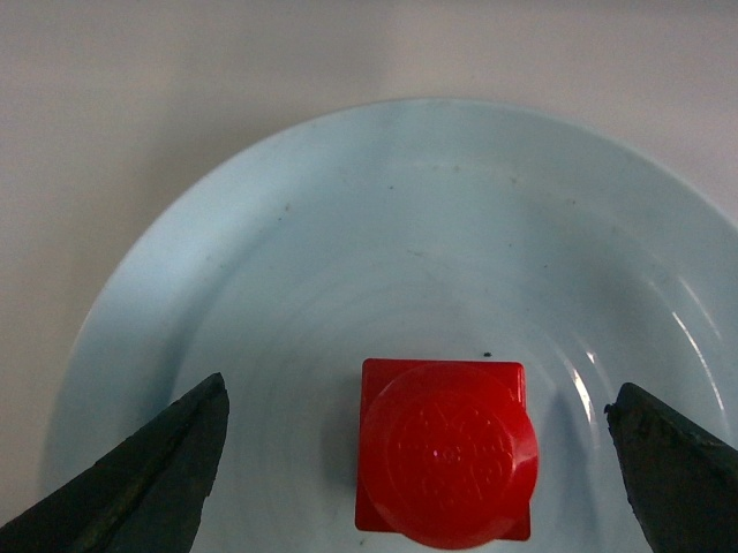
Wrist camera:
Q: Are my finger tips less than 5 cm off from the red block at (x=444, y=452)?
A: Yes.
